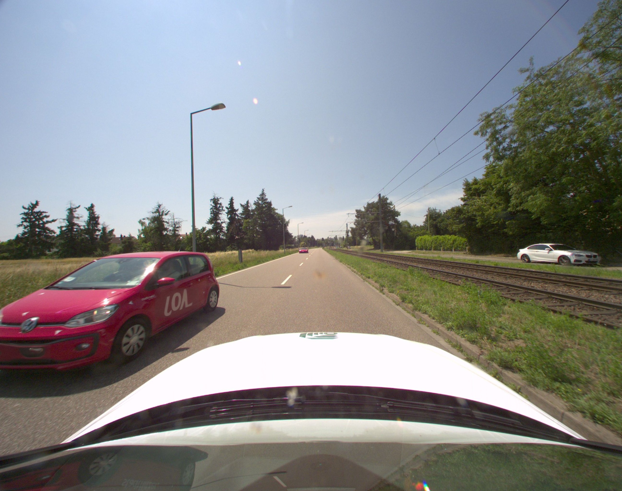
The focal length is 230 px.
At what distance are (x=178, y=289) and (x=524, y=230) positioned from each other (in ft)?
90.4

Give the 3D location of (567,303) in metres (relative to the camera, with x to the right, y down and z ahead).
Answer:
(6.16, 1.43, 5.68)

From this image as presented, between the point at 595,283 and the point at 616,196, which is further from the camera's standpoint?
the point at 616,196

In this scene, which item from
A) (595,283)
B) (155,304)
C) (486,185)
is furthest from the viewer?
(486,185)

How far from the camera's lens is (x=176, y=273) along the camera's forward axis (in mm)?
4345

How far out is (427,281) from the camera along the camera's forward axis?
7.13m

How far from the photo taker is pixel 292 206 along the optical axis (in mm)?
41459

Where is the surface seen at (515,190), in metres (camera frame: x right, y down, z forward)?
(16.11, -4.25, 18.71)

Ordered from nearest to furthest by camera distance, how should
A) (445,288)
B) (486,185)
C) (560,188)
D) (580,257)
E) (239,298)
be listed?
(445,288) → (239,298) → (580,257) → (560,188) → (486,185)

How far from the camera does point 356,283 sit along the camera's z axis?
9.32 meters

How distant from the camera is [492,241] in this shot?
84.0 ft

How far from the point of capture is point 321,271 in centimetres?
1427

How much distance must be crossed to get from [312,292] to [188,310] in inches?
161

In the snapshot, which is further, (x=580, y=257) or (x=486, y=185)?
(x=486, y=185)

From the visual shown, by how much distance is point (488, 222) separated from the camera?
2340 centimetres

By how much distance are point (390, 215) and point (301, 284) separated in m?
53.3

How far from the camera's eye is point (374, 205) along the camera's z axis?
60891 mm

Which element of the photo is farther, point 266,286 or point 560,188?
point 560,188

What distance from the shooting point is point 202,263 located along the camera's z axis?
5648 millimetres

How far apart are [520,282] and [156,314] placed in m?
11.5

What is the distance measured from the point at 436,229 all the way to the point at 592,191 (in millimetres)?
48860

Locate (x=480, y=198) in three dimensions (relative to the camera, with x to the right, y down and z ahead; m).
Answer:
(18.98, -5.18, 26.84)

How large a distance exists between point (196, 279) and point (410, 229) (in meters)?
61.0
